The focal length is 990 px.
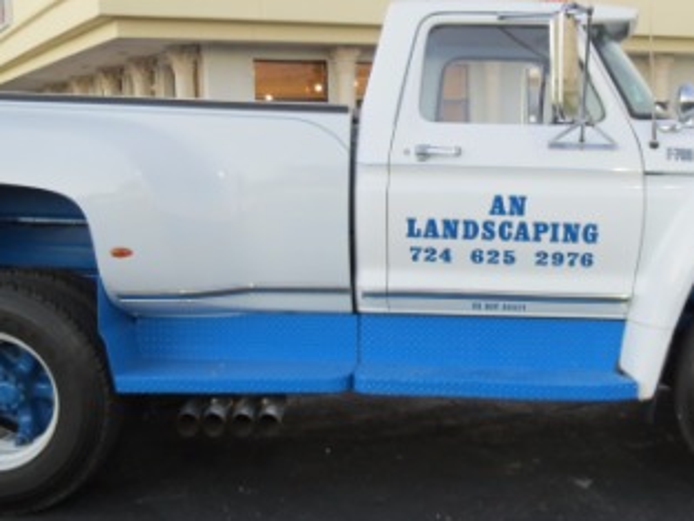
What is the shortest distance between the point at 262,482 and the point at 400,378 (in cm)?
95

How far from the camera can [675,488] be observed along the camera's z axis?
4.35 metres

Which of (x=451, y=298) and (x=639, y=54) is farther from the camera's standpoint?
(x=639, y=54)

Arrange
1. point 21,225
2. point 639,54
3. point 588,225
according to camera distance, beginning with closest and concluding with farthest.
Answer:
point 588,225, point 21,225, point 639,54

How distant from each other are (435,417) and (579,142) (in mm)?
2083

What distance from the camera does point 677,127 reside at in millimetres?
4196

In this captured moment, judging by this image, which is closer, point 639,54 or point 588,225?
point 588,225

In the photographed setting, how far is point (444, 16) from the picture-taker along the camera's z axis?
439 cm

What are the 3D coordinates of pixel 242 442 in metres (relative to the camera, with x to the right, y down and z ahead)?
(-0.53, 0.95, 5.29)

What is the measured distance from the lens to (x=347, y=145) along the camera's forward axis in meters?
4.20

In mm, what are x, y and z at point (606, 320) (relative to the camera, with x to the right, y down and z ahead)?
(1136, 264, 4220)

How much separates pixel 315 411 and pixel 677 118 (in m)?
2.71

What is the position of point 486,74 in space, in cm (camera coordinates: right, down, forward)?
(64, -85, 443)

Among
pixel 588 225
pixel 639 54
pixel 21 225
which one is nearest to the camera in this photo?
pixel 588 225

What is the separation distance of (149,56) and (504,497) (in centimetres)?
1780

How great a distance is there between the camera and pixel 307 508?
4333 mm

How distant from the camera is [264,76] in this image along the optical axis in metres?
18.8

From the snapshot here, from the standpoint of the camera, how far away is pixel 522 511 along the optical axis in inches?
165

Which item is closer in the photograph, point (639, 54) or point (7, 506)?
point (7, 506)

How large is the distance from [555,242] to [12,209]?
2509 mm

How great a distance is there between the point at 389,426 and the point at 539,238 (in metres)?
1.73

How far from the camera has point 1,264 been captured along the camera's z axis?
4.96 metres

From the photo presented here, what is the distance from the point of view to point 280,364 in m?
4.38
